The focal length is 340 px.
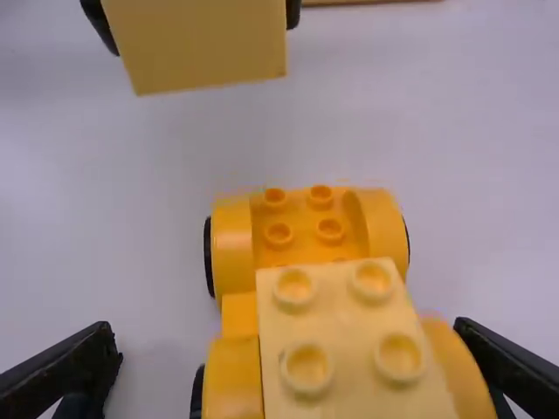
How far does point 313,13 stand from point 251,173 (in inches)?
10.54

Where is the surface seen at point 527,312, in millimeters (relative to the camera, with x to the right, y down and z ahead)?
(82, 33, 112)

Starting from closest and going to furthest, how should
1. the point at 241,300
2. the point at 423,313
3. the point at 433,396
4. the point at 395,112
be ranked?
1. the point at 433,396
2. the point at 241,300
3. the point at 423,313
4. the point at 395,112

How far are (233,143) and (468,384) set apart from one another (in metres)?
0.15

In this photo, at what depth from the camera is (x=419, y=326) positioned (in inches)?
2.64

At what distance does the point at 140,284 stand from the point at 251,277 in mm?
50

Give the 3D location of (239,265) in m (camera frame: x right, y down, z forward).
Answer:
(-0.011, 0.014, 0.094)

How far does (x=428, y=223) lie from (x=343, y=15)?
29.0 cm

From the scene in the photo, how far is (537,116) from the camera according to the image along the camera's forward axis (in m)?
0.20

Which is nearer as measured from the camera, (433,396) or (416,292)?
(433,396)

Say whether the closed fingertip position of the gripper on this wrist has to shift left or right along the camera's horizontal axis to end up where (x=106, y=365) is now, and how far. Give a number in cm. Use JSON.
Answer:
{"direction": "left", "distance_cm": 4.7}

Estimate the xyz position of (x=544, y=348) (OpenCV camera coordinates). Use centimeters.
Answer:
(8.1, 4.1, 10.4)

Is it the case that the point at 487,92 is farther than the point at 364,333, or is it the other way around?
the point at 487,92

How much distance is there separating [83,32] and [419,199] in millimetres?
331

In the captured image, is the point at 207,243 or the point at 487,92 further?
the point at 487,92

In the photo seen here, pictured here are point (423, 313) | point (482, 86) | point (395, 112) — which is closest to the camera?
point (423, 313)

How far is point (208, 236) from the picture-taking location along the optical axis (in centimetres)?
10.1

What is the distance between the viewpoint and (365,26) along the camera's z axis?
0.32 m

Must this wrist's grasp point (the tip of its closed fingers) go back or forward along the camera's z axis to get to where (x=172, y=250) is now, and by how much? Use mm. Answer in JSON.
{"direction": "forward", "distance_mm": 37}

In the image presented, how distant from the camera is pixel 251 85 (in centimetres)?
23.3

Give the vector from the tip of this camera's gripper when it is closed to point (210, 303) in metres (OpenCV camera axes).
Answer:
(-0.024, -0.005, 0.021)

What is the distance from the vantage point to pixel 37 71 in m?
0.25

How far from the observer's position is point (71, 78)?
243 millimetres

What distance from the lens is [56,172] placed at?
166 mm

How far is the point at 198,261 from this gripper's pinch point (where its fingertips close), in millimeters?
48

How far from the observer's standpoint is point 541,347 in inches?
4.09
